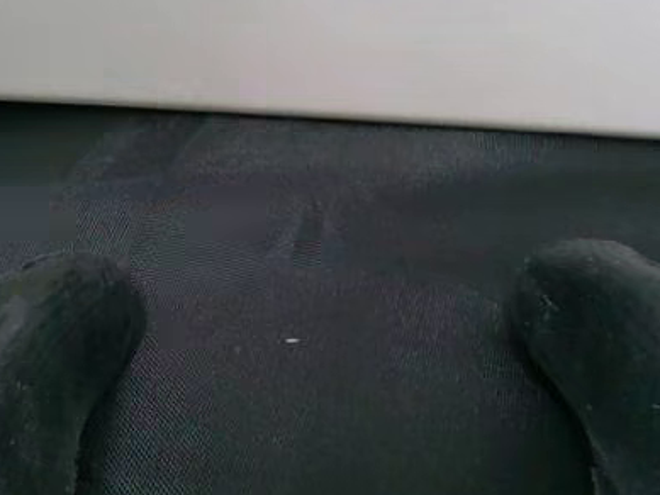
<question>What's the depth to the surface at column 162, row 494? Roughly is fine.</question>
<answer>9 centimeters</answer>
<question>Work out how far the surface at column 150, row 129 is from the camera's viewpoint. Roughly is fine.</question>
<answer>13 centimeters</answer>
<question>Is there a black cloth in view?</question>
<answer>yes</answer>
